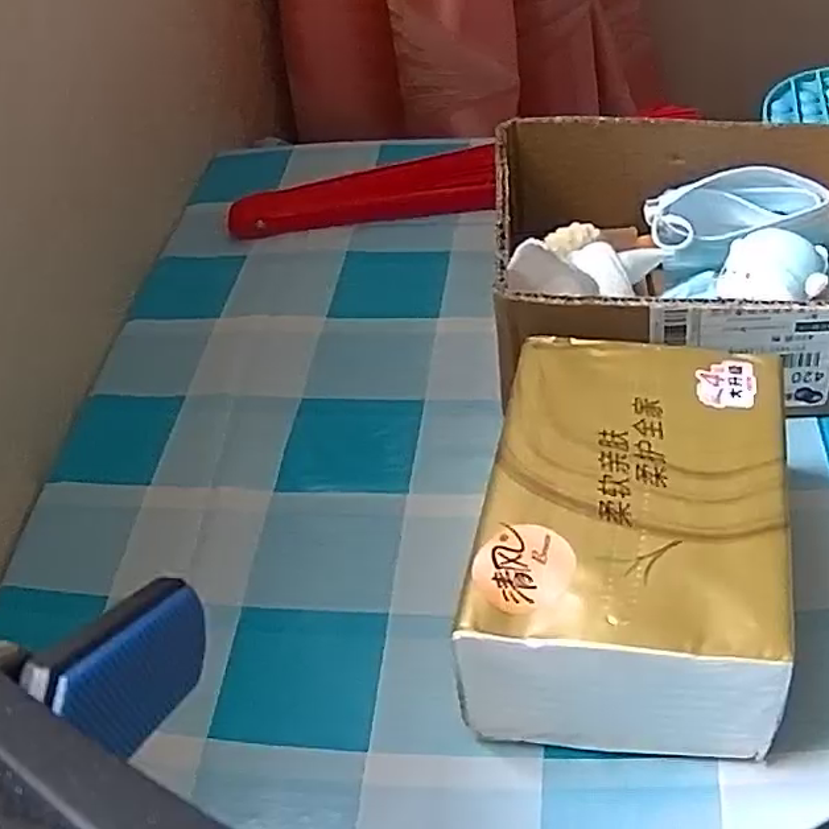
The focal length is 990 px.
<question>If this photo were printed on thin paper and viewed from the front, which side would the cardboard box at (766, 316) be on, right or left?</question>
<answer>Right.</answer>
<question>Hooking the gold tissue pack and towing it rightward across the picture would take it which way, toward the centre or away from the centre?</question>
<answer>Away from the centre.</answer>
